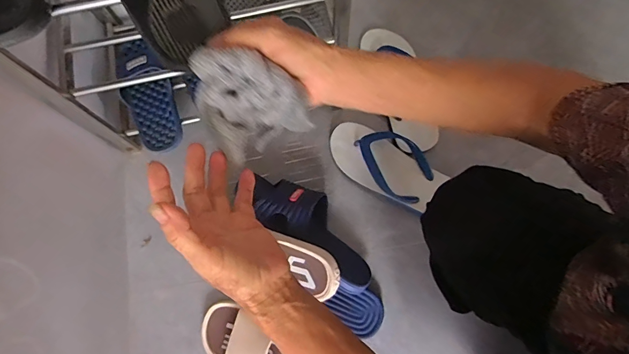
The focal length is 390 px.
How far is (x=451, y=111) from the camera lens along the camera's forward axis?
35.3cm

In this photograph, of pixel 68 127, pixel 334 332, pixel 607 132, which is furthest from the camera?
pixel 68 127

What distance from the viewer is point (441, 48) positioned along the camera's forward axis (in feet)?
2.55

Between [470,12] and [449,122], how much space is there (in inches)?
21.08

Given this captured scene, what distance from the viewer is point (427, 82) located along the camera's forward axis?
0.34 m

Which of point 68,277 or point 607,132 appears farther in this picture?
point 68,277

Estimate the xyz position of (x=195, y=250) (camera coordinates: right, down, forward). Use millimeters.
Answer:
(-86, 53, 284)

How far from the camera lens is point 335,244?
0.66 metres

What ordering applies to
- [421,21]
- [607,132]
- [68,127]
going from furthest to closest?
[421,21]
[68,127]
[607,132]

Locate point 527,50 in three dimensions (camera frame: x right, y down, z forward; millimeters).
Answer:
(415, -247, 767)

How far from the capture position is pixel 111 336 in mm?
625

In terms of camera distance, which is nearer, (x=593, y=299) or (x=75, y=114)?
(x=593, y=299)

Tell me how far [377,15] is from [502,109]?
0.51m

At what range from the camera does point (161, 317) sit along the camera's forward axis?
651 millimetres

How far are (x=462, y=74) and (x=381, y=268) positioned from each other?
407 millimetres

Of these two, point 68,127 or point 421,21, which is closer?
point 68,127

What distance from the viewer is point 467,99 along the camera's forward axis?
34.4 centimetres

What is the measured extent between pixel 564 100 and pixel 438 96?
0.10 m

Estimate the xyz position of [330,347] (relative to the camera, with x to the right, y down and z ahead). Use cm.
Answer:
(1.3, 13.6, 31.6)

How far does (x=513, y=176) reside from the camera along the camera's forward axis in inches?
15.79

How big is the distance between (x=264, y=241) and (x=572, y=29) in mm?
770

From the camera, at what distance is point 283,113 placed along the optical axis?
12.99 inches

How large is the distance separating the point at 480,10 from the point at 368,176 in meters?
0.41
